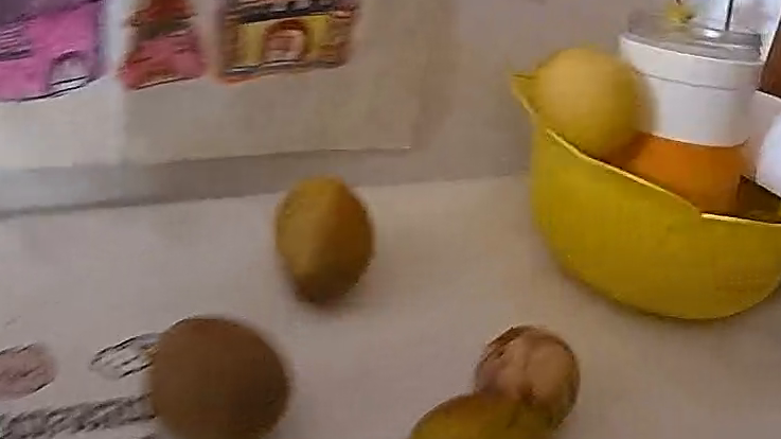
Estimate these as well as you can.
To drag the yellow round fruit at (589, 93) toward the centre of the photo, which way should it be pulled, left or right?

left

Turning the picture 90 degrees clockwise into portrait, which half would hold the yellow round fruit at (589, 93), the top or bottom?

bottom

